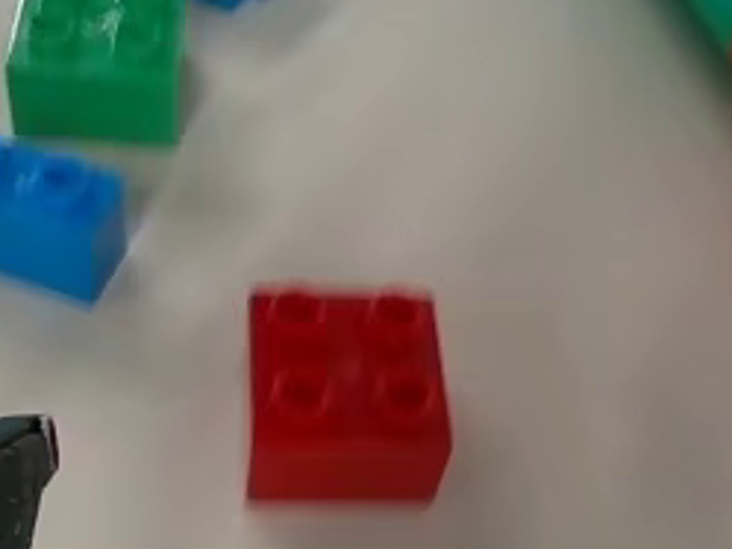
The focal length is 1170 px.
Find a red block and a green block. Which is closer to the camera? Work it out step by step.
Red block: at (351, 427), depth ≈ 18.4 cm
Green block: at (98, 48), depth ≈ 22.7 cm
Compare the depths: 18.4 < 22.7
Closer: red block
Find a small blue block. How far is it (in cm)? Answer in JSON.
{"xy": [30, 215], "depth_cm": 20.0}
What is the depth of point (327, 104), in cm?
25.6
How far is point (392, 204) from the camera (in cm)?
24.0
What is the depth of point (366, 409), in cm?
18.6
